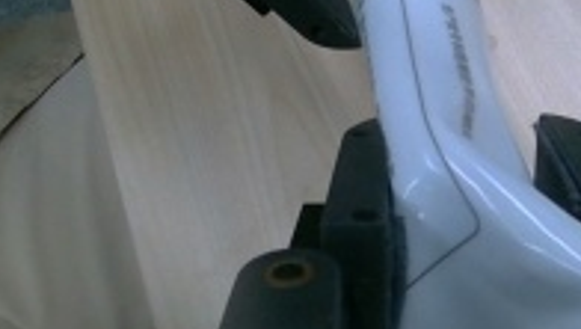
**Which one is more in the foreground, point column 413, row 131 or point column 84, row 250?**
point column 413, row 131

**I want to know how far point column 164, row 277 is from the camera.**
0.248 m

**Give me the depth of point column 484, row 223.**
0.076 m

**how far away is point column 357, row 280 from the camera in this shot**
0.079 m

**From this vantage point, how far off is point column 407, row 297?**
0.082 m

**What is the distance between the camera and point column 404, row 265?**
0.083 m

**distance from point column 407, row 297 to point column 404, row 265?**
0.004 m

